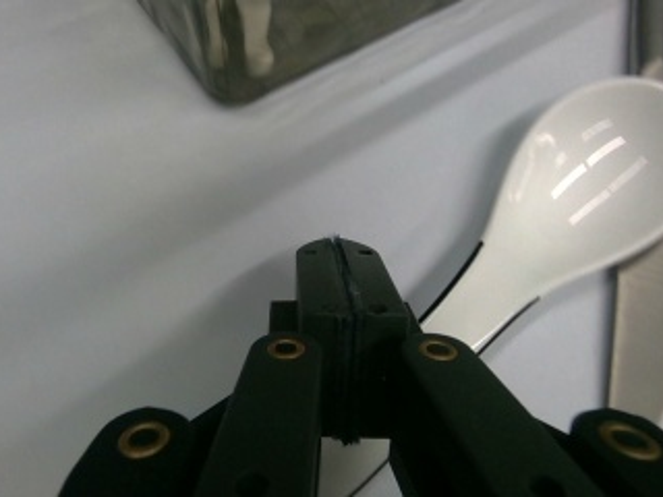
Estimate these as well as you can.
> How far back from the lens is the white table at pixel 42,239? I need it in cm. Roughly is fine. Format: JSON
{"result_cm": 11}
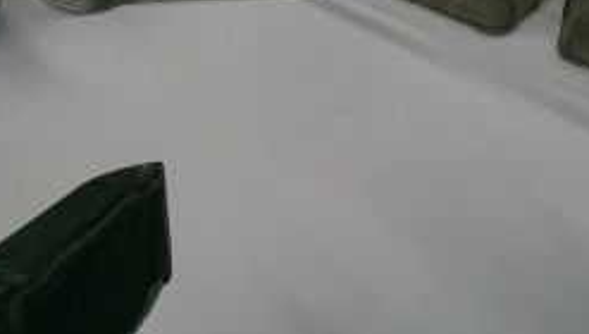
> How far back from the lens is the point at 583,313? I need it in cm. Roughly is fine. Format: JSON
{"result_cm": 15}
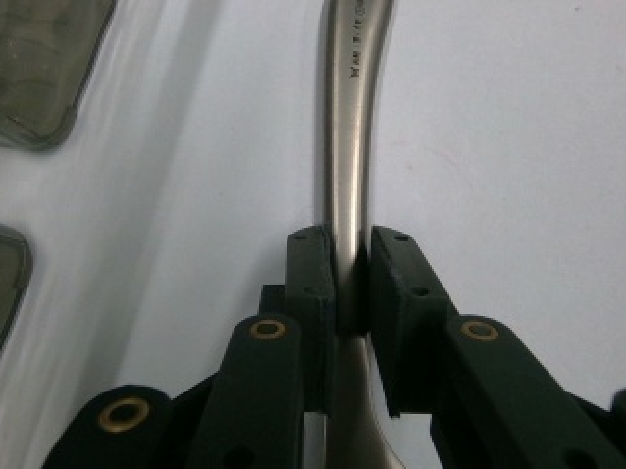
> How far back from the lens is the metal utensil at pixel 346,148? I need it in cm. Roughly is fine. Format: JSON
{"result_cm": 11}
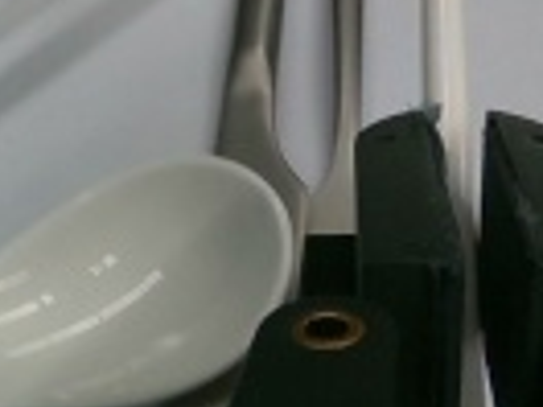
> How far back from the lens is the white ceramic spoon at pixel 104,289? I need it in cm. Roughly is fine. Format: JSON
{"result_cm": 16}
